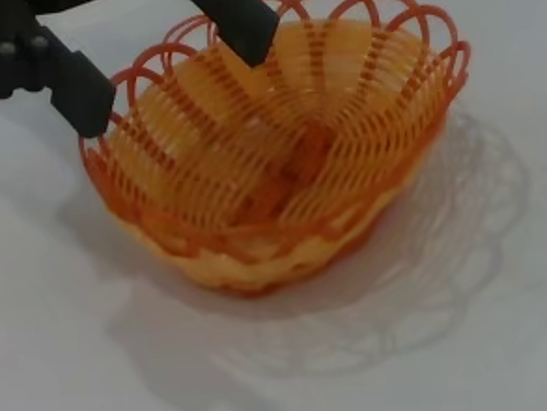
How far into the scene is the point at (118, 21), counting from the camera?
I'd say 0.585m.
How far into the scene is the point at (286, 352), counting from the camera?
I'd say 0.361m.
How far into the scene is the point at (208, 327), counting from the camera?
I'd say 0.374m.
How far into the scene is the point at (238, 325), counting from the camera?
I'd say 0.374m.
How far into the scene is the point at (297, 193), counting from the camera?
I'd say 0.431m.
